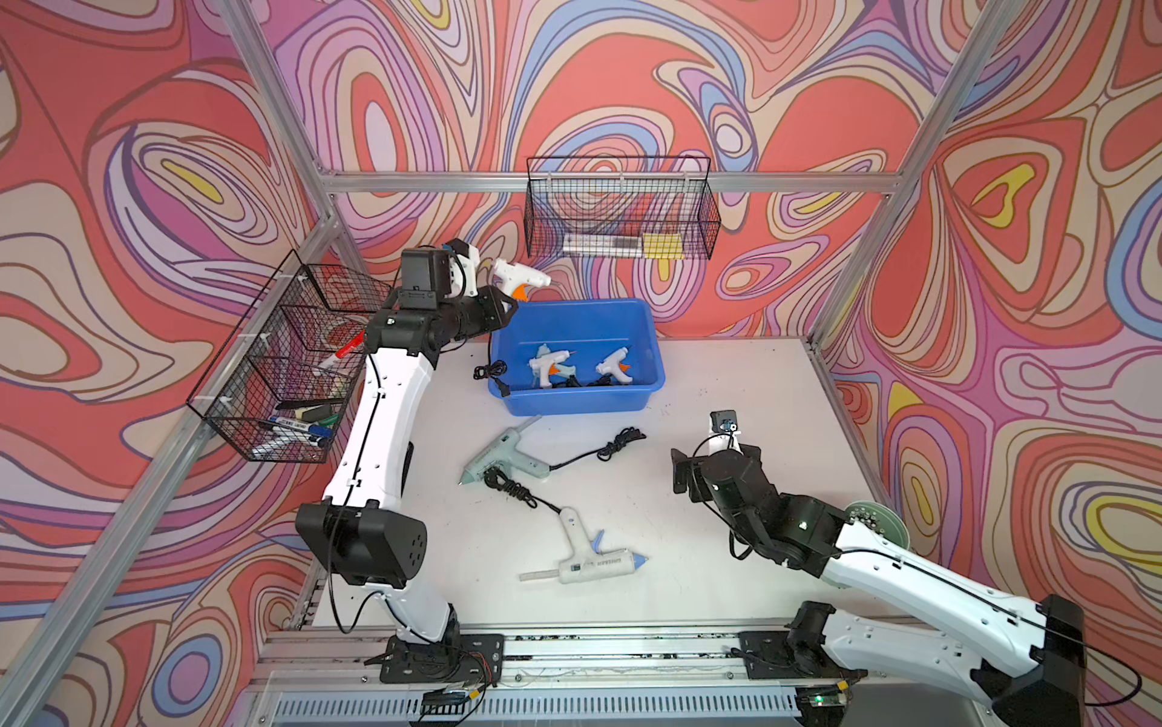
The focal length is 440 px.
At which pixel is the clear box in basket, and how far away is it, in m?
(608, 245), 0.837 m
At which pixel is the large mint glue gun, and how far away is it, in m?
(506, 450), 0.980 m
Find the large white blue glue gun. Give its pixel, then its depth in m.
(584, 561), 0.815 m
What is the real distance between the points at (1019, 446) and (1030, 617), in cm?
38.0
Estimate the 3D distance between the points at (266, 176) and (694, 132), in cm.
79.2
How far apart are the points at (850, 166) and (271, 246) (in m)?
1.13
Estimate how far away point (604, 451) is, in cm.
98.7
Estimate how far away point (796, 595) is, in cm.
83.1
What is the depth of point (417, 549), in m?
0.51
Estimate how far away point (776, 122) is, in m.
0.85
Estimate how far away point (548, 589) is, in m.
0.82
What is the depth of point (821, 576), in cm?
52.2
